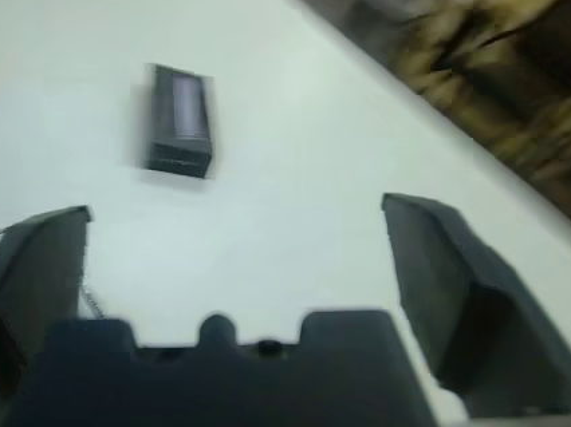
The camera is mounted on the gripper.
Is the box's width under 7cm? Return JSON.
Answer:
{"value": true}
